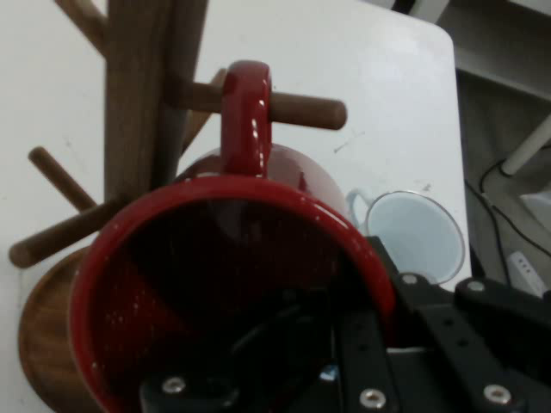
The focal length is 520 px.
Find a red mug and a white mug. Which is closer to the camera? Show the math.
Red mug: at (161, 261), depth: about 19.7 cm
White mug: at (419, 234), depth: about 44.3 cm
Compare the depths: 19.7 < 44.3
Answer: red mug
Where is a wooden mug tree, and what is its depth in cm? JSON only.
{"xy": [148, 40], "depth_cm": 14.1}
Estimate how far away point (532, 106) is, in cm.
154.1
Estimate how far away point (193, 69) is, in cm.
16.3
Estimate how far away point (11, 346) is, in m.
0.358
